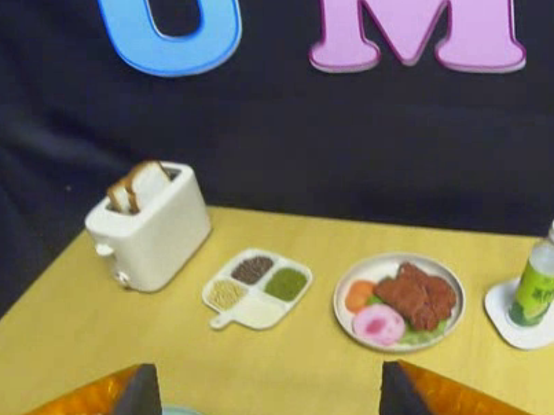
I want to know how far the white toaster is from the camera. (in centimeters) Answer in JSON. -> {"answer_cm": 73.0}
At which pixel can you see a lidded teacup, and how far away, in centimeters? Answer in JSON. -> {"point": null, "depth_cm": null}
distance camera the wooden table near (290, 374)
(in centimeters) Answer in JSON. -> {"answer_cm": 60.2}
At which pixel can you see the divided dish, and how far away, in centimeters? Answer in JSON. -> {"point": [257, 289], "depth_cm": 74.7}
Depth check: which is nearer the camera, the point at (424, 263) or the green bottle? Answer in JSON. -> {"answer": "green bottle"}
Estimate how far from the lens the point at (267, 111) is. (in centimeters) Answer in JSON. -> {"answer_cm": 81.7}
